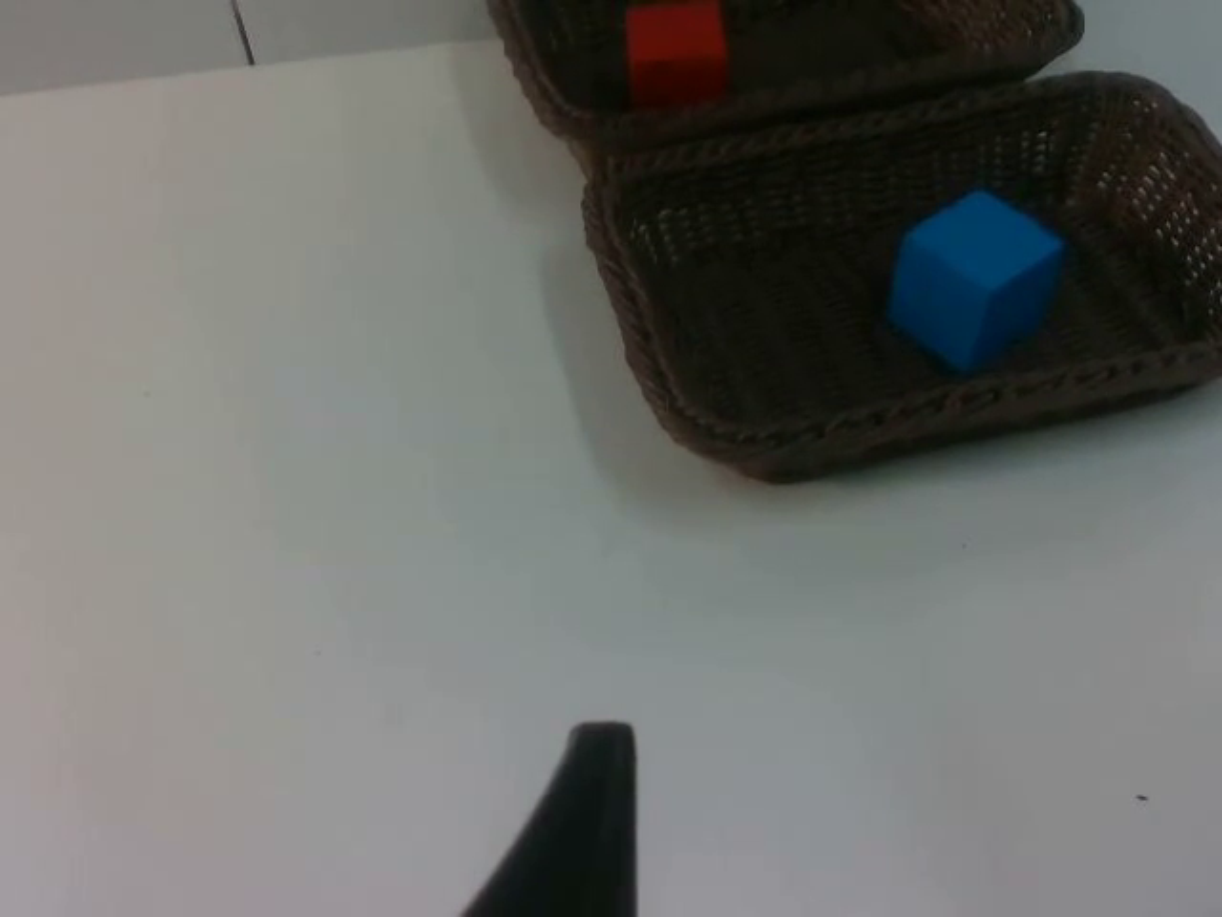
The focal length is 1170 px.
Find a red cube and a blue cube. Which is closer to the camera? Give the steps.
Red cube: pixel (676, 39), depth ≈ 60.8 cm
Blue cube: pixel (978, 272), depth ≈ 49.5 cm
Comparison: 49.5 < 60.8
Answer: blue cube
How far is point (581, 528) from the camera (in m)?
0.496
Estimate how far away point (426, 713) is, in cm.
44.2
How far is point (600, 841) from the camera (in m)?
0.088
